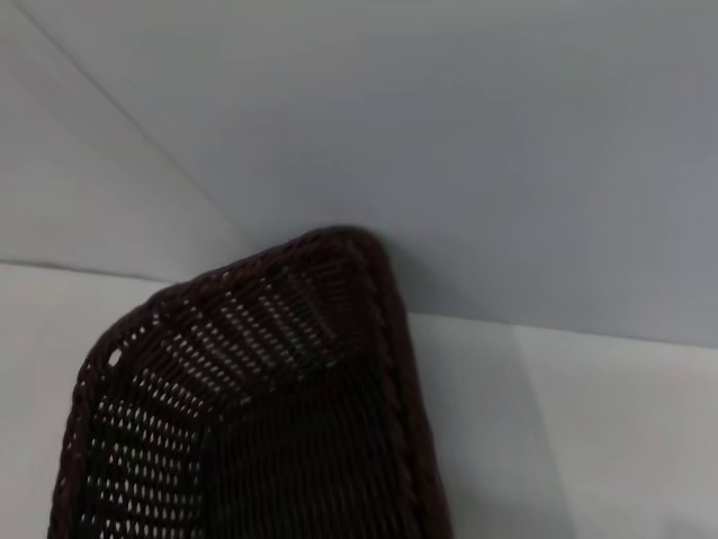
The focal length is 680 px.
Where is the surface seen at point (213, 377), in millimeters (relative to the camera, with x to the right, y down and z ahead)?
(-102, 76, 481)

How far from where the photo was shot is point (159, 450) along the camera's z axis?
17.84 inches

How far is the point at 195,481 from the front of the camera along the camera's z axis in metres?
0.46

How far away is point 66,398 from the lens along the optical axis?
22.18 inches

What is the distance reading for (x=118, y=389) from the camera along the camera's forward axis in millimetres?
442

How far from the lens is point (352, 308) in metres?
0.43

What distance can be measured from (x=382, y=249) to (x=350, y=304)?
0.230 ft

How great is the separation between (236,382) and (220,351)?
0.03m

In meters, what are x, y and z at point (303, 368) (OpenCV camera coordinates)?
(-0.039, 0.070, 0.481)

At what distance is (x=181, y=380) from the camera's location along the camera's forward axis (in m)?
0.47

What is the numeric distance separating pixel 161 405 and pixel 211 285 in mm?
96

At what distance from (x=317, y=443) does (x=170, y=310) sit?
0.422ft

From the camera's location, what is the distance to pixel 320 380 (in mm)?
471

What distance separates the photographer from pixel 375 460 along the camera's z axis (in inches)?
16.43

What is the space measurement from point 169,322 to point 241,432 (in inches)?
3.72

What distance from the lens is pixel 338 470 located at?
0.43m

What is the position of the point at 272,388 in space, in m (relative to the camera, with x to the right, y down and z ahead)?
(-0.061, 0.085, 0.485)

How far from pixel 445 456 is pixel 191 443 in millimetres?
180
